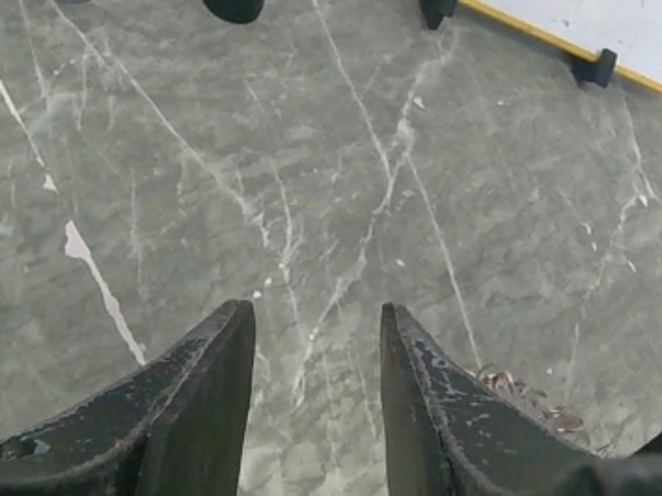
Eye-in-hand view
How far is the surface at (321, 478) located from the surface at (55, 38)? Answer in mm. I'd say 284 mm.
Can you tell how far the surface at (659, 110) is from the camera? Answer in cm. It's roughly 63 cm from the lens.
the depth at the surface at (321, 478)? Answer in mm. I'd estimate 340 mm.
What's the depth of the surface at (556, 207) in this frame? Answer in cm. It's about 51 cm away.
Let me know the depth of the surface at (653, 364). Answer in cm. Roughly 46 cm.
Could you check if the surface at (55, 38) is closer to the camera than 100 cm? Yes
